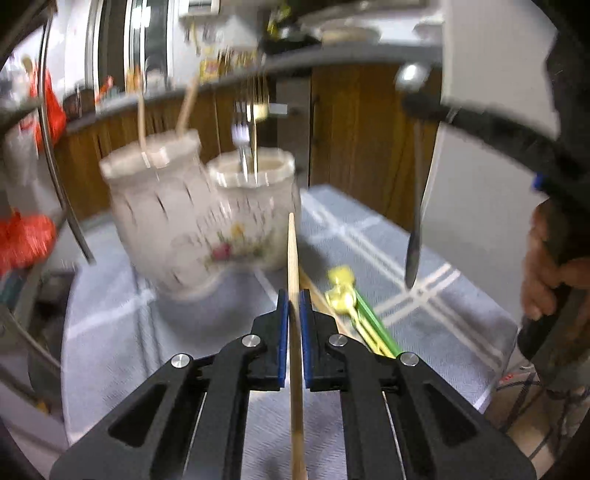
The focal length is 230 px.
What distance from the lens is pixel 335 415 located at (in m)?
0.117

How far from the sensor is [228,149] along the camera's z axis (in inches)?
52.54

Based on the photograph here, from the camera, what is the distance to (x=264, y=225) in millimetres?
187

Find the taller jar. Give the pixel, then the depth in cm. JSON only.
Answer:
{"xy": [155, 206], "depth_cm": 13.1}

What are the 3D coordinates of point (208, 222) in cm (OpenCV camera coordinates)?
(-6.3, -1.5, 16.4)

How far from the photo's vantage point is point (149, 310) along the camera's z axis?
18.0 cm

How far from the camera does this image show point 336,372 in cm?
6.5

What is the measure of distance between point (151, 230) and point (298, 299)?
11.0 cm

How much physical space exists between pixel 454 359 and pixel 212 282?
23.0 centimetres

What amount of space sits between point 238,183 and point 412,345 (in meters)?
0.192

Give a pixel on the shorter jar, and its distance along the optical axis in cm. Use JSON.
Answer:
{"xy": [254, 206], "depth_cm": 17.9}

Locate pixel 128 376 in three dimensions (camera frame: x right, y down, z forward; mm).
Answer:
(-132, 108, 123)

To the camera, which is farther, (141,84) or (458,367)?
(141,84)

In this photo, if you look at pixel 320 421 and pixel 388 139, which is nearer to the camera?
pixel 320 421

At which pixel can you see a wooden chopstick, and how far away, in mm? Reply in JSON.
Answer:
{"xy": [292, 258], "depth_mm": 155}

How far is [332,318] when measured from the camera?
0.312 feet

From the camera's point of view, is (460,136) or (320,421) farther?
(460,136)

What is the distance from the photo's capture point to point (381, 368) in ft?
0.212

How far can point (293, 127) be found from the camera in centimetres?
67.6

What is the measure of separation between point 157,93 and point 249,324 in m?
1.537

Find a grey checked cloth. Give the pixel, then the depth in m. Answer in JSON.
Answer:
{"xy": [387, 236], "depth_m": 0.273}
